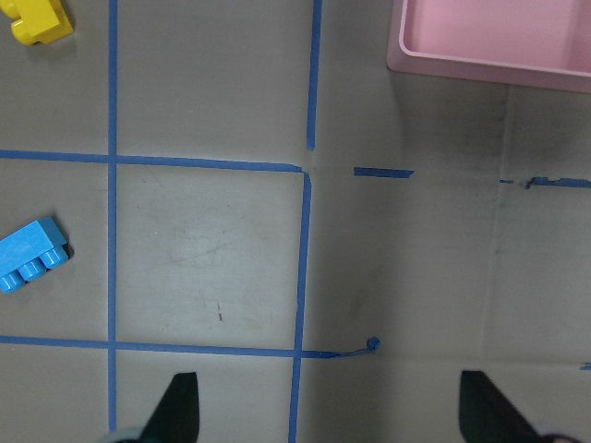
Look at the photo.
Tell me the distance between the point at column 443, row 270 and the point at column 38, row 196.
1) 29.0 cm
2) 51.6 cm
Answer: 2)
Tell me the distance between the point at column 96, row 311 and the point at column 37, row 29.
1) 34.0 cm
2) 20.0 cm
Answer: 1)
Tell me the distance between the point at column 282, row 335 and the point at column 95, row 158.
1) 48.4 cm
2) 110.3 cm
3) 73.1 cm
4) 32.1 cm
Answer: 4)
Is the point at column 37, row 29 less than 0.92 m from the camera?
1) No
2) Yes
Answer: 2)
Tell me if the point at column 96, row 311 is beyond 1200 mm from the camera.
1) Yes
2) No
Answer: 2)
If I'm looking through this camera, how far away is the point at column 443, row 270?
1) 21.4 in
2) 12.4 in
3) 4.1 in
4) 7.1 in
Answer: 1)
